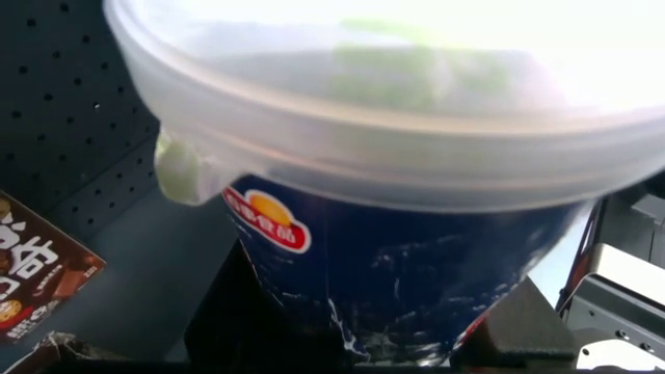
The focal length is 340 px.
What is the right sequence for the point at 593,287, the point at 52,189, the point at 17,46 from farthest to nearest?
the point at 593,287
the point at 52,189
the point at 17,46

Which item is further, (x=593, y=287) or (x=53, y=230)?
(x=593, y=287)

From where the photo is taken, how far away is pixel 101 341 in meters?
0.284

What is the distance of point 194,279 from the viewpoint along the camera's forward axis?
0.315m

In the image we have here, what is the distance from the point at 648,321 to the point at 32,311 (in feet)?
2.015

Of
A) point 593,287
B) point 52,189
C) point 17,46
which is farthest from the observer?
point 593,287

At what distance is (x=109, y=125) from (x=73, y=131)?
1.19 inches

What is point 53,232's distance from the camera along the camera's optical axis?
0.890ft

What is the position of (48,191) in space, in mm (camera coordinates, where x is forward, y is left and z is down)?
(299, 249, 1)

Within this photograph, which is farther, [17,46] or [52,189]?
[52,189]

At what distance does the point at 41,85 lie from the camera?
0.868 feet

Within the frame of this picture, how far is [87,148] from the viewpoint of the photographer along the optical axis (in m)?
0.311

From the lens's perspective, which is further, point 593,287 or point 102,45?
point 593,287

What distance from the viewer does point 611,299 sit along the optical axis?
0.397 m

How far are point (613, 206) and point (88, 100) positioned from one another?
63.3cm

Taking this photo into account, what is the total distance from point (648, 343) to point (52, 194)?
63.0cm

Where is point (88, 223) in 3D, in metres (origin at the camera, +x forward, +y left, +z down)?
(0.341, 0.244, 0.033)

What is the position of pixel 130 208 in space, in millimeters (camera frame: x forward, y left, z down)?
(370, 218, 19)

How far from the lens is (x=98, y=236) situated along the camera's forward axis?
351 millimetres

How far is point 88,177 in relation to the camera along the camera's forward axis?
1.058 ft

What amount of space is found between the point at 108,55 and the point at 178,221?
16.5 centimetres

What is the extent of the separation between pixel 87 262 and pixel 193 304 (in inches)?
4.24

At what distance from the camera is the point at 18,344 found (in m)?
0.287
